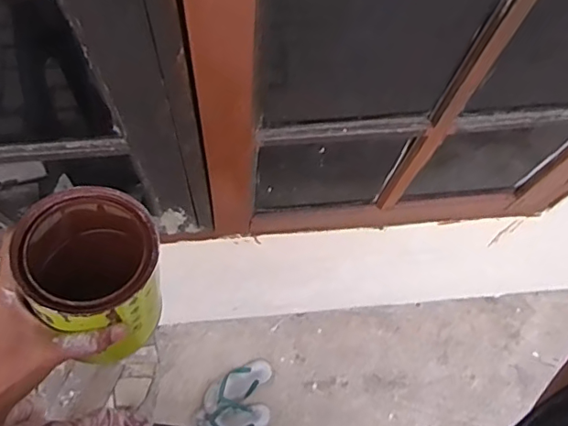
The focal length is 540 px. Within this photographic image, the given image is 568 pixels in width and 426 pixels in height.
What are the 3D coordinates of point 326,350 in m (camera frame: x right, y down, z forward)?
(0.149, 0.483, 1.891)

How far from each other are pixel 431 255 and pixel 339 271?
0.791 ft

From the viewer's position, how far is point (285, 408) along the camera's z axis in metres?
1.799

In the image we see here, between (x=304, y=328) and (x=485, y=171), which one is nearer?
(x=304, y=328)

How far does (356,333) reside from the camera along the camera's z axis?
1.921 m

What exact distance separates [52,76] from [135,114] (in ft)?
3.924

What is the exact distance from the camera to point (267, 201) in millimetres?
910

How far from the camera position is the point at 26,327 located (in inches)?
15.26

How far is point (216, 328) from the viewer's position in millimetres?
1850

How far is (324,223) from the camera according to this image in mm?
1027

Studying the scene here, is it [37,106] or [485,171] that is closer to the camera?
[37,106]

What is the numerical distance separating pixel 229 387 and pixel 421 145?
127.4cm

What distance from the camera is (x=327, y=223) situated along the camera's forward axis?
3.382 feet

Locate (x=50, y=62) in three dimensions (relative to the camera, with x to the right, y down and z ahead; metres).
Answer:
(-0.704, -0.453, 1.609)

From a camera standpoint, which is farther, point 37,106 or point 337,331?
point 337,331

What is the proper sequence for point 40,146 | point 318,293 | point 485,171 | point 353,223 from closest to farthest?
1. point 40,146
2. point 353,223
3. point 318,293
4. point 485,171

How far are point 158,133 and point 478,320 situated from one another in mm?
1600

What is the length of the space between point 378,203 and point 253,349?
1.044 m

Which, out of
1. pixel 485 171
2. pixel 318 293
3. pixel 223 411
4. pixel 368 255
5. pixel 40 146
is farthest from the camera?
pixel 485 171

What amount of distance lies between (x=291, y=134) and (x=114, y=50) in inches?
10.19

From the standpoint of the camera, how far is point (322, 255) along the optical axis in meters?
1.367

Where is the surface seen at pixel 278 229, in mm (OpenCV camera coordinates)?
(-11, 32, 1024)

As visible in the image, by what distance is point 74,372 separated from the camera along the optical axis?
1755 millimetres
